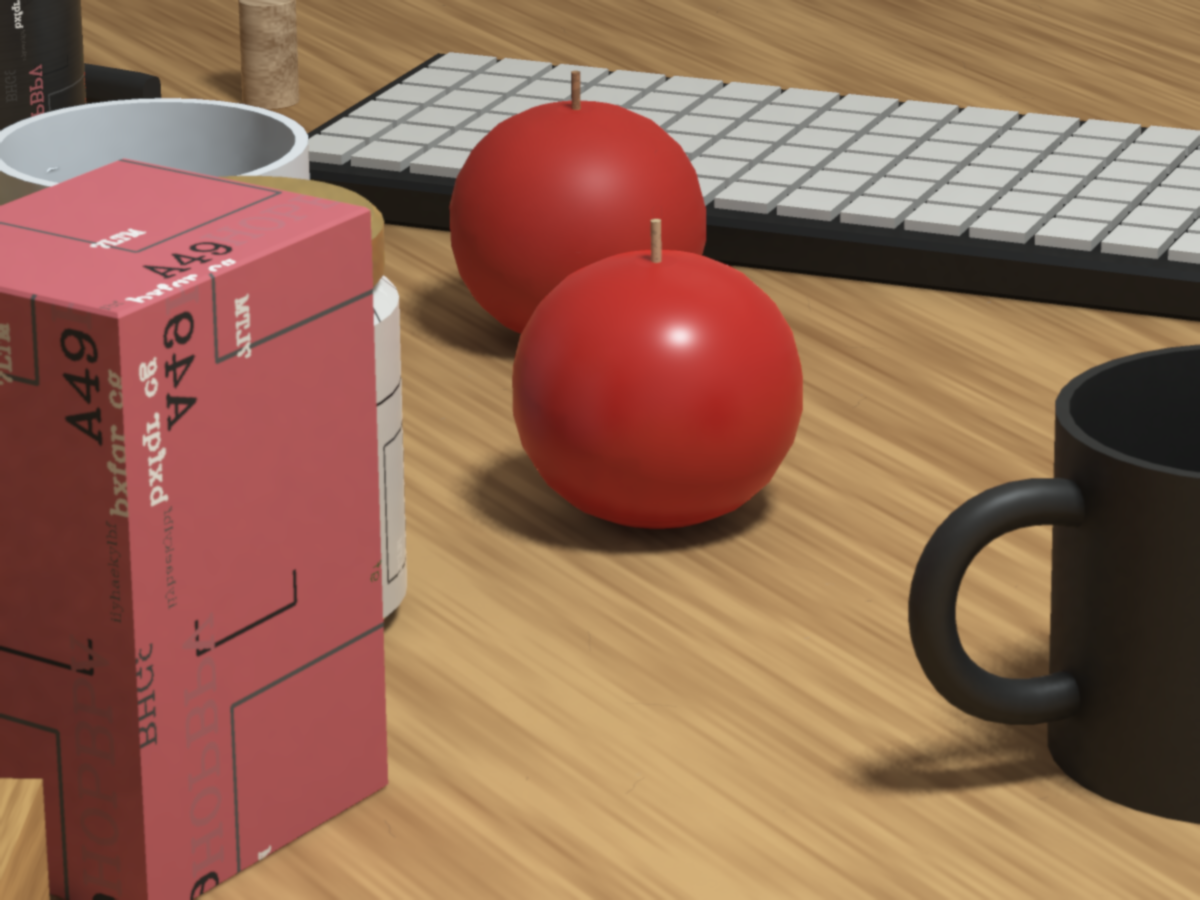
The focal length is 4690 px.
The distance between the lens and the mug at (1100, 587) is 38 inches.
The segment joining the spot at pixel (120, 109) and the mug at (1100, 587) has a length of 12 inches.
The distance from the camera to the spot at pixel (770, 176) minus the distance to the spot at pixel (593, 545) comes out to 9 inches.
Taking depth into account, the spot at pixel (155, 107) and the spot at pixel (751, 481) are 7 inches apart.
The distance between the camera and the spot at pixel (120, 109) comes out to 46 inches.
The spot at pixel (751, 481) appears at a camera distance of 44 inches.
